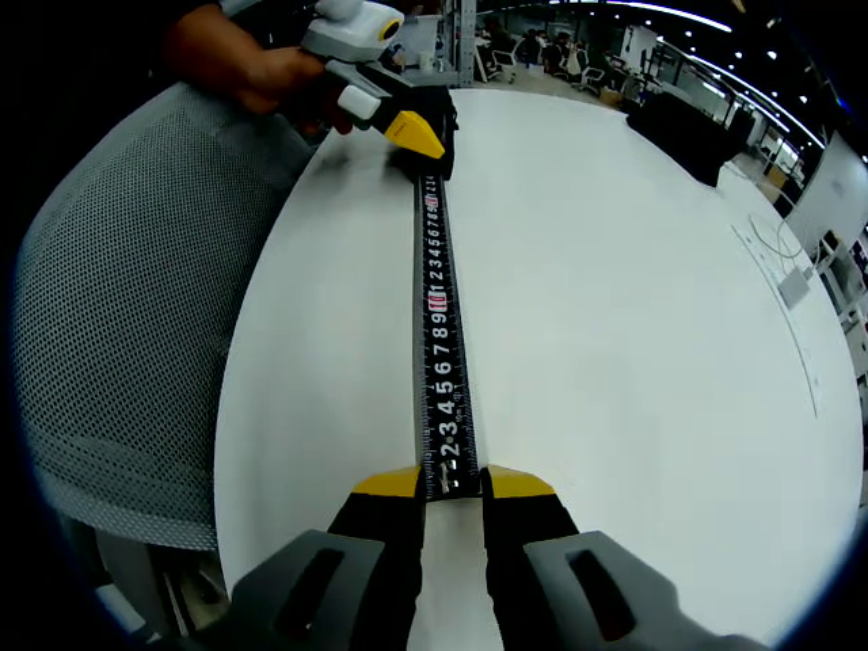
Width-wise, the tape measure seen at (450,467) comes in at 1 in.
